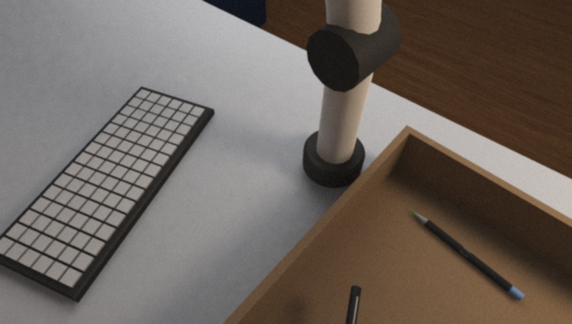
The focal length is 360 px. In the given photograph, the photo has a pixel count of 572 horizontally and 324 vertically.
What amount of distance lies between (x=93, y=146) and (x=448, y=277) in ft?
1.565

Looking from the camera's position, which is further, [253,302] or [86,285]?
[86,285]

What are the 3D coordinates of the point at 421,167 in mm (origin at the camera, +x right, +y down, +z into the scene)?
(171, 6, 459)

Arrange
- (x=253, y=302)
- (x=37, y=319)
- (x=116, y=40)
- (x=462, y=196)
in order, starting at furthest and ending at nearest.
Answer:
(x=116, y=40) → (x=462, y=196) → (x=37, y=319) → (x=253, y=302)

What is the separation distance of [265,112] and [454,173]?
0.280m

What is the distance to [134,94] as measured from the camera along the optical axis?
22.01 inches

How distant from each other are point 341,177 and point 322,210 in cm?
4.8

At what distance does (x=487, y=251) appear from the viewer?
1.394 feet

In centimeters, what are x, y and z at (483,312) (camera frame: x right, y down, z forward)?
(21.0, 16.0, 38.4)

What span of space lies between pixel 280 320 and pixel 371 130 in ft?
0.973

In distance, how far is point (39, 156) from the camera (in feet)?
1.656

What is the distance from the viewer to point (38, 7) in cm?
72.3

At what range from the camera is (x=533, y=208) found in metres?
0.383

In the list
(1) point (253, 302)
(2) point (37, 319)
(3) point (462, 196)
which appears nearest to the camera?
(1) point (253, 302)

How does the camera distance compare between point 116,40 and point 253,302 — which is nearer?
point 253,302

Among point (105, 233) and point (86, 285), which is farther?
point (105, 233)

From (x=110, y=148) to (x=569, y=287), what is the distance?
0.584 m

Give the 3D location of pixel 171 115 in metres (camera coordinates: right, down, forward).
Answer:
(-0.167, -0.068, 0.530)

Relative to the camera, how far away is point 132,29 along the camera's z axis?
2.240 ft

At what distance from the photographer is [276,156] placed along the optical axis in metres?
0.508

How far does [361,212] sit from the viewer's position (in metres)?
0.454

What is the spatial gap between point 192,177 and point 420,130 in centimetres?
33.6

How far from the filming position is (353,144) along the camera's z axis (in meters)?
0.443
